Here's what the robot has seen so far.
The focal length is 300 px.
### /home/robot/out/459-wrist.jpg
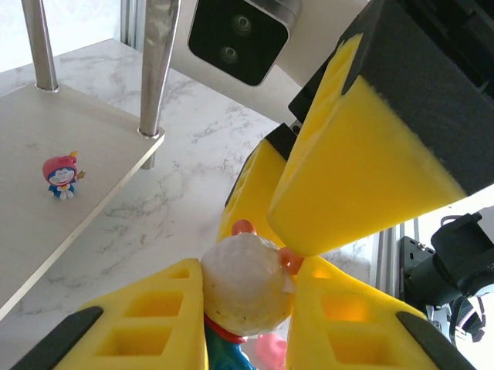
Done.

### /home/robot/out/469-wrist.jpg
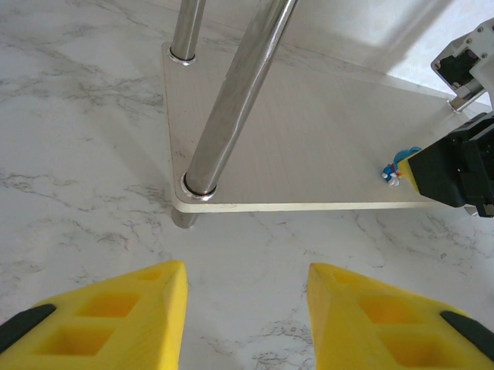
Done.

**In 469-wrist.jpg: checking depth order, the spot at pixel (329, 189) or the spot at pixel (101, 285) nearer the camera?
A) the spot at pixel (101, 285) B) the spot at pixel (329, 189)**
A)

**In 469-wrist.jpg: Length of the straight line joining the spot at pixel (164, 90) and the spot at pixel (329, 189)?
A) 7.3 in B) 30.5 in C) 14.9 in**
A)

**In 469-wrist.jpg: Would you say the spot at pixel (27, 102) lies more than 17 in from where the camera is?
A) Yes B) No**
B)

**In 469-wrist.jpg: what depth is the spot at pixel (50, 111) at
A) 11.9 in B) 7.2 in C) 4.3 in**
A)

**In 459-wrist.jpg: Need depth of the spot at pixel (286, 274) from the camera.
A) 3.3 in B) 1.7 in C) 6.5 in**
A)

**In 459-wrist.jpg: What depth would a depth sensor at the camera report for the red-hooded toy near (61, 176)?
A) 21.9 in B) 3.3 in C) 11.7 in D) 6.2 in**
C)

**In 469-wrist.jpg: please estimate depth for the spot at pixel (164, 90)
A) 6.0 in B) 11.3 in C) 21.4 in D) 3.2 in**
B)

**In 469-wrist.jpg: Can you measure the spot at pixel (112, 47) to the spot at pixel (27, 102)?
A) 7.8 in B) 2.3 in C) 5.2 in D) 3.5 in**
C)

